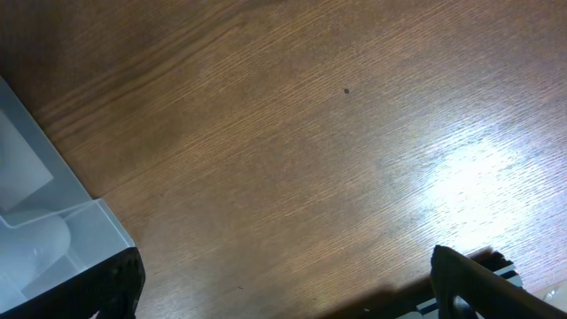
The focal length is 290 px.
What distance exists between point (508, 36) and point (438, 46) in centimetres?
6.0

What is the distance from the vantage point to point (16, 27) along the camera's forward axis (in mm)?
272

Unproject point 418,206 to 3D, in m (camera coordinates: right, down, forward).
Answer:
(0.138, 0.048, 0.288)

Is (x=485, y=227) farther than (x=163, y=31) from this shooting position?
Yes

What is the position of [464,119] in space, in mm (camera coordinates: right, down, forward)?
(174, -37, 270)

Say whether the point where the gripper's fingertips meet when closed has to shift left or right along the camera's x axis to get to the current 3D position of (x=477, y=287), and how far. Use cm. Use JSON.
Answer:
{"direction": "right", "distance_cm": 5.0}

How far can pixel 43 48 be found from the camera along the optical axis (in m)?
0.274

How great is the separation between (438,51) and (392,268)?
0.218 m

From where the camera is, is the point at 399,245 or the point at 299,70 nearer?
the point at 299,70

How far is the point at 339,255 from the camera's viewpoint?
301 mm

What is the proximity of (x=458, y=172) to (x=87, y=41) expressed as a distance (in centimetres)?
38.0

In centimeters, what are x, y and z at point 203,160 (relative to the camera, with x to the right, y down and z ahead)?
(-7.8, 0.2, 28.9)

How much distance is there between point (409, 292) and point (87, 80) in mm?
396

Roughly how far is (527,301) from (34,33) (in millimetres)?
388

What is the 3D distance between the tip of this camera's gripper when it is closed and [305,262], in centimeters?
22.5

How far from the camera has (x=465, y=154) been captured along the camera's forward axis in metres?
0.276

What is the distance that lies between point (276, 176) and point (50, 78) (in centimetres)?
24.2

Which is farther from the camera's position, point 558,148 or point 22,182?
point 22,182

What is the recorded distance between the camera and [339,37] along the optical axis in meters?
0.261

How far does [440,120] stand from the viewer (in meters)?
0.271

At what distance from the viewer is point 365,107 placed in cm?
27.2

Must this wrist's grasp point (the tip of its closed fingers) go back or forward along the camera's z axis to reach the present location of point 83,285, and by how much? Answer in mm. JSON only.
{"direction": "back", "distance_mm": 26}

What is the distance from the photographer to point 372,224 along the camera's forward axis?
294 millimetres

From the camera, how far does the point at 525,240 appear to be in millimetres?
290

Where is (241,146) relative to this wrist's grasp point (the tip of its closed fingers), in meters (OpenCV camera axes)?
(-0.039, -0.047, 0.189)
